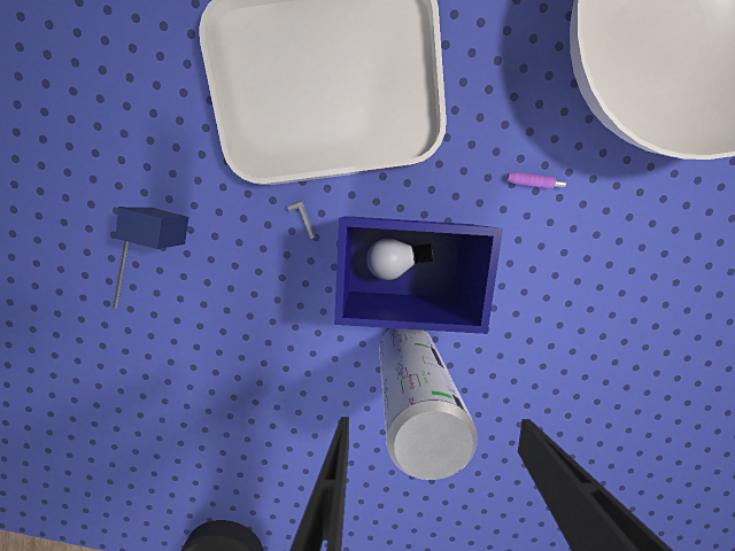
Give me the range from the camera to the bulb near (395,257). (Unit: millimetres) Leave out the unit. 254
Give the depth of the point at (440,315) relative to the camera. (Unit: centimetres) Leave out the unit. 24.2
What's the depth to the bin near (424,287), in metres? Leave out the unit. 0.295
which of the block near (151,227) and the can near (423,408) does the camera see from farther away block
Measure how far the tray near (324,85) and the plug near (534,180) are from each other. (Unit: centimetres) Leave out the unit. 19.5
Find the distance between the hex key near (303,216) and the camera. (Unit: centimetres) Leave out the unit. 28.0
